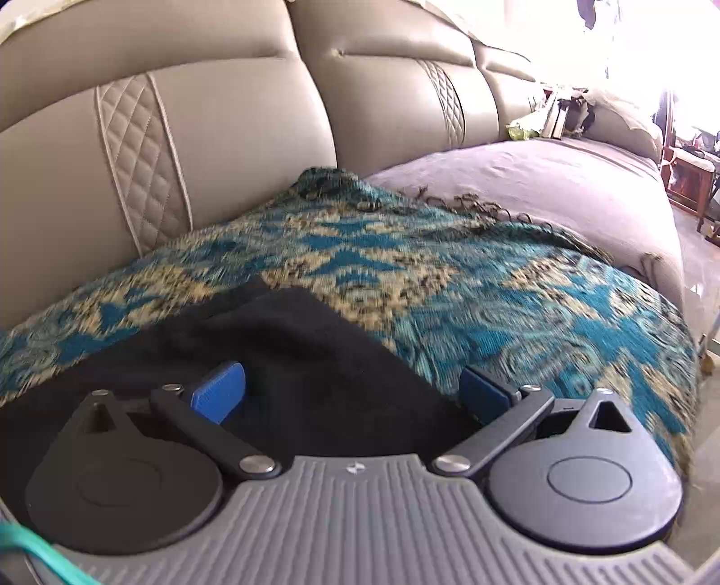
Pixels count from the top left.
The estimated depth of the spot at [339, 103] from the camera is 54 cm.
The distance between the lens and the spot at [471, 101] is 77 cm.
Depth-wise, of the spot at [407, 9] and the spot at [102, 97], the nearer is the spot at [102, 97].
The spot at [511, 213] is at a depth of 40 cm.
